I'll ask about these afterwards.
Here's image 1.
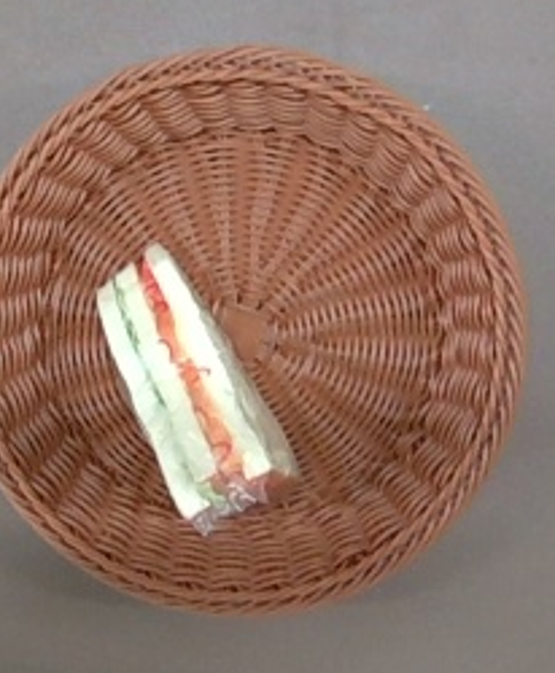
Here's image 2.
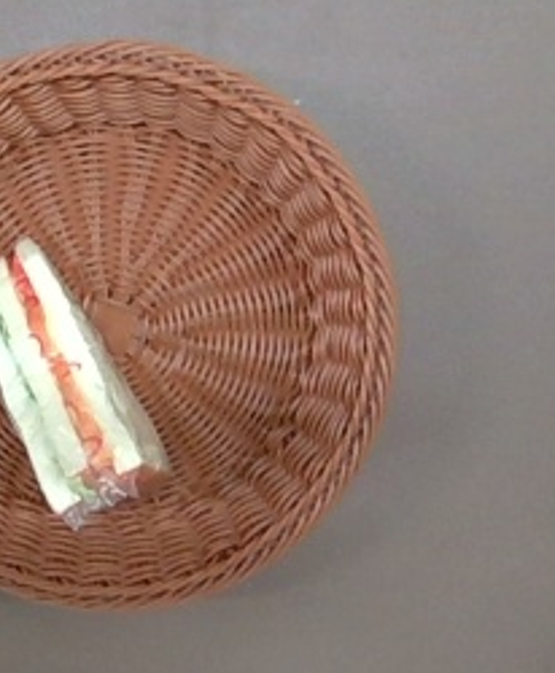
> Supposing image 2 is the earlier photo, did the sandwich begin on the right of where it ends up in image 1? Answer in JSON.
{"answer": "no"}
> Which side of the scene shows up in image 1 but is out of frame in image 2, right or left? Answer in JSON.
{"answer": "left"}
